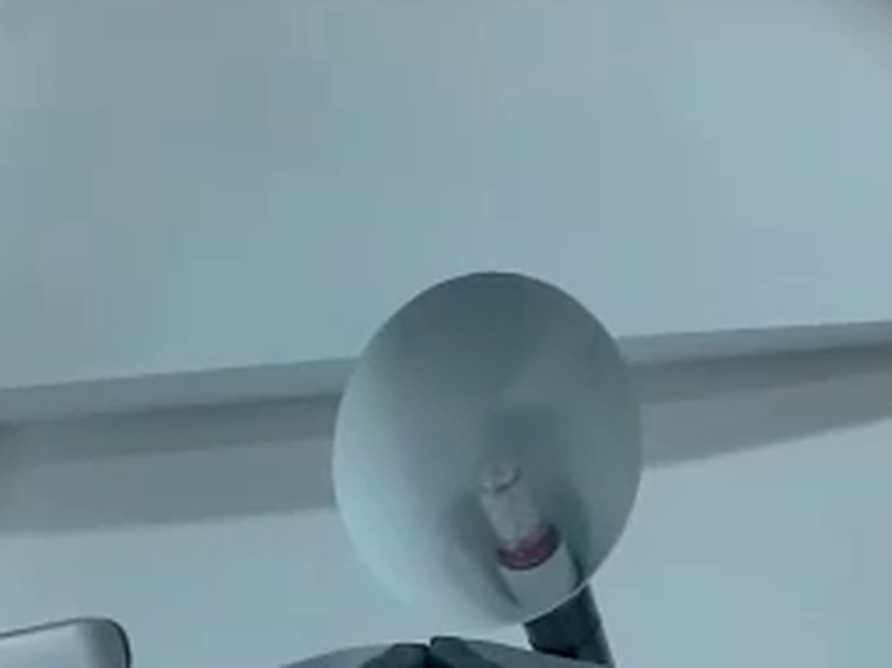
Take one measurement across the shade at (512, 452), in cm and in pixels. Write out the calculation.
Actual size: about 14.6 cm
Edges: (334, 452), (641, 452)
Size in pixels = 641 - 334 = 307 px
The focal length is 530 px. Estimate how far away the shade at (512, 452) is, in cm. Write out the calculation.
Depth = focal length * actual size / size in pixels = 530 * 14.6 / 307 = 25.2 cm
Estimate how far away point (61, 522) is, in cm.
59.7
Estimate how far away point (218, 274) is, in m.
0.560
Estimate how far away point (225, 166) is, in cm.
60.1
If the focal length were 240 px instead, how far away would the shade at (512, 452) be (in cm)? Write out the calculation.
Depth = focal length * actual size / size in pixels = 240 * 14.6 / 307 = 11.4 cm
